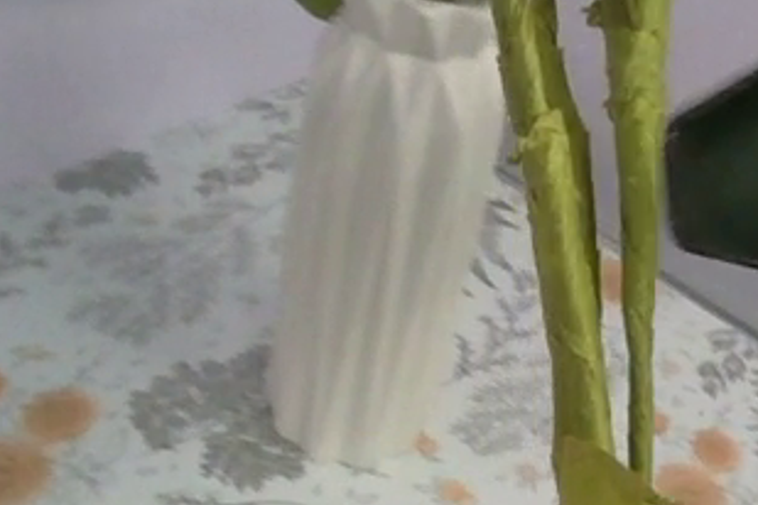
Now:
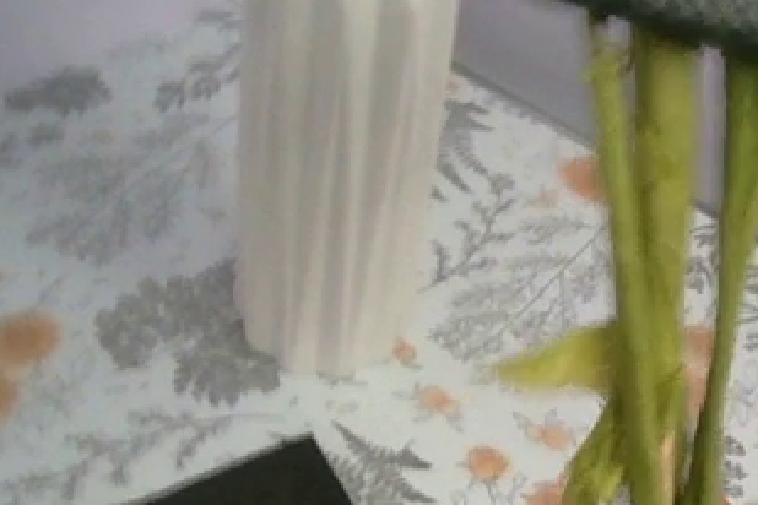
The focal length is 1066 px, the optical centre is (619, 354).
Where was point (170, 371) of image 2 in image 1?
[199, 455]
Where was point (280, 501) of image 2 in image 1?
out of view
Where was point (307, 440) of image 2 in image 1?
out of view
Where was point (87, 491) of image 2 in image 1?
out of view
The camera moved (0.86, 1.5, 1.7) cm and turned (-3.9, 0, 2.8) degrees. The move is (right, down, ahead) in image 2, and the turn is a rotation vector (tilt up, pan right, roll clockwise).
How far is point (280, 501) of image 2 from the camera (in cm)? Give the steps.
In image 1: out of view, so can't triangulate
Estimated depth ≈ 44.1 cm
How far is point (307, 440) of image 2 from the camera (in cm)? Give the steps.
In image 1: out of view, so can't triangulate
Estimated depth ≈ 46.2 cm
